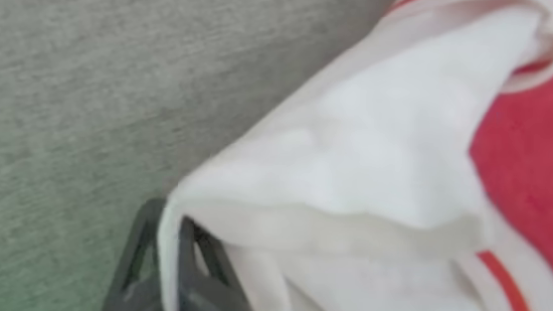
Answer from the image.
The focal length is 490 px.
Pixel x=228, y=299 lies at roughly 7.4cm from the camera.
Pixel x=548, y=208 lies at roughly 13.5cm from the camera.
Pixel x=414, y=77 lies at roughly 10.3cm from the camera.
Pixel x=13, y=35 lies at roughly 10.3cm from the camera.
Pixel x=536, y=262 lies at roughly 12.9cm from the camera.
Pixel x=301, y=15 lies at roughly 13.1cm from the camera.
